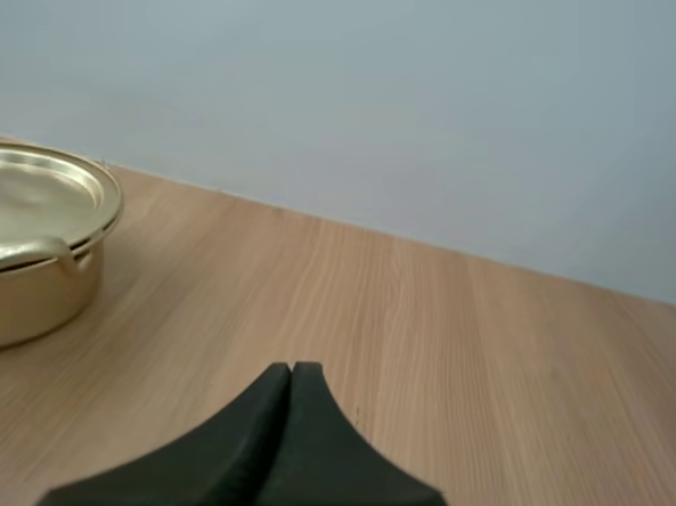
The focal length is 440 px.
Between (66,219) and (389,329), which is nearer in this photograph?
(66,219)

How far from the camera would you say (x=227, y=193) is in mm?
502

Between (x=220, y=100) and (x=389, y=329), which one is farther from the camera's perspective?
(x=220, y=100)

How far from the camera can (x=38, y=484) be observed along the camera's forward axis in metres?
0.208

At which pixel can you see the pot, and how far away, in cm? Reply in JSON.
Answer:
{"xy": [29, 251], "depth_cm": 22.8}

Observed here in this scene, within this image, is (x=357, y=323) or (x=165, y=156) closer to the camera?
(x=357, y=323)

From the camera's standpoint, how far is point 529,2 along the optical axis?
0.372m

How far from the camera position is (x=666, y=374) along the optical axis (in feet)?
1.257

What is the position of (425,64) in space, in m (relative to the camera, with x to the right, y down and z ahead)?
(0.081, -0.174, 0.408)

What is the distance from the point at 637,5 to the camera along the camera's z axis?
36.3 cm

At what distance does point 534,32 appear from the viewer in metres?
0.382

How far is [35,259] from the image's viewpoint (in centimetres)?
23.2

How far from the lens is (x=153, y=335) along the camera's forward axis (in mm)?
302

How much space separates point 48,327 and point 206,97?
10.87 inches

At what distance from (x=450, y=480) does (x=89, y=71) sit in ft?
1.636

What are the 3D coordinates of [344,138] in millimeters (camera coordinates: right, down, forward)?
(7, -117, 454)

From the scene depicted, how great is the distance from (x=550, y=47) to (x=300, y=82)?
22.9 centimetres

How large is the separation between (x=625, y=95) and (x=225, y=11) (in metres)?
0.374
